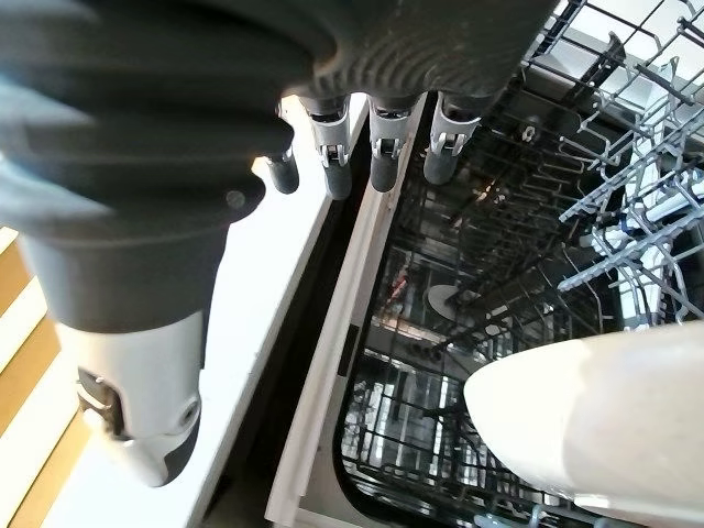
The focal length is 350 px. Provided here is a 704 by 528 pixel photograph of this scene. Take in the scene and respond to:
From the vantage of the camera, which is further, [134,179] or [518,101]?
[518,101]

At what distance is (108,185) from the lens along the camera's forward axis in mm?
45

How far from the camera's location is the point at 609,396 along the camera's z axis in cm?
6.1

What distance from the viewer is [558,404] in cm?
7.0

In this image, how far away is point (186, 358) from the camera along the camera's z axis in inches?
2.68

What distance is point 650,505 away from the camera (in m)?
0.063

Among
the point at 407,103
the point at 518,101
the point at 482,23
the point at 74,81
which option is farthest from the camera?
the point at 518,101

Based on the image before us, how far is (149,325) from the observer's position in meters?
0.059

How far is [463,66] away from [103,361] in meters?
0.086

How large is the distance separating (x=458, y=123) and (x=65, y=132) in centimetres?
12.8

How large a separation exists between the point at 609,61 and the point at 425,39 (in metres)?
0.444

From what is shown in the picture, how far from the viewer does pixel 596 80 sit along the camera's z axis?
0.378m

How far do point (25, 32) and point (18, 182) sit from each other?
0.059ft

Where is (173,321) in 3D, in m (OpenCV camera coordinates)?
(-0.029, 0.007, 0.062)

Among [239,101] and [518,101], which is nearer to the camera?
[239,101]

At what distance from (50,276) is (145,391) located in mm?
27

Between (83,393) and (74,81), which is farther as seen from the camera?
(83,393)

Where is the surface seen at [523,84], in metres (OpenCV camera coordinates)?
(0.226, -0.237, 0.419)

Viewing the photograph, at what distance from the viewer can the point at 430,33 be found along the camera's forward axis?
0.060 m

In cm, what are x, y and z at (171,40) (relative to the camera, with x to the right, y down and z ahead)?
(-1.9, -2.8, 4.0)

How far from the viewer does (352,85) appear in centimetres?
6.8

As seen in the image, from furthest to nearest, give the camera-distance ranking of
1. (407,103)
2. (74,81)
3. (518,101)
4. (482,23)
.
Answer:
(518,101) → (407,103) → (482,23) → (74,81)

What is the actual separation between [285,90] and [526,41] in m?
0.049
